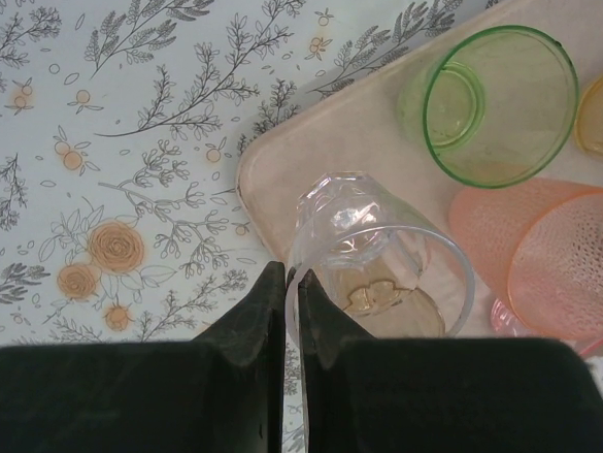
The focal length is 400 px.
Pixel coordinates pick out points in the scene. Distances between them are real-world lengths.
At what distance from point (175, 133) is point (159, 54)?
0.05m

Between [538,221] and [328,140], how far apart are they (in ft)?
0.43

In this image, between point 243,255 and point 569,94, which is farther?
point 243,255

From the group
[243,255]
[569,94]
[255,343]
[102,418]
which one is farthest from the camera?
[243,255]

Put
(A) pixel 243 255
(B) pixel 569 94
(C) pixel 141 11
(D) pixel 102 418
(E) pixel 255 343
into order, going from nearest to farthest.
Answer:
(D) pixel 102 418, (E) pixel 255 343, (B) pixel 569 94, (C) pixel 141 11, (A) pixel 243 255

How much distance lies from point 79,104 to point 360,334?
25.0 cm

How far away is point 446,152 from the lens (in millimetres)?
268

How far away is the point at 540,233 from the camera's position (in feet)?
0.61

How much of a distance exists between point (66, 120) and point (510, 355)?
29.0 cm

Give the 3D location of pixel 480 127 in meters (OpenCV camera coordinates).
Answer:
(0.118, -0.065, 0.267)

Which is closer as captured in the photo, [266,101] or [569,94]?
[569,94]

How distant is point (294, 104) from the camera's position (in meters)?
0.26

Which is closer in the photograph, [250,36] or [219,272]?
[250,36]

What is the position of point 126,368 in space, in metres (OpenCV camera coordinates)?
(-0.014, 0.012, 0.032)

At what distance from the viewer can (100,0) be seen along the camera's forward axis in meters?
0.24

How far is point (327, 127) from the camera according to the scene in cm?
26.3

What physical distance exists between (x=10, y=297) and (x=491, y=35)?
34.8 centimetres

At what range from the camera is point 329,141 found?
26.6 centimetres

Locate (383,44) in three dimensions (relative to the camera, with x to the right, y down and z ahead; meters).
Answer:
(0.052, -0.114, 0.253)

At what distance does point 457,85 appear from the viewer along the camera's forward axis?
0.843 feet

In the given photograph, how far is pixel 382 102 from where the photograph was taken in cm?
26.0

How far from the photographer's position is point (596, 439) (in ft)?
0.10

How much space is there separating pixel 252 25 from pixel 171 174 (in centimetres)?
10.8
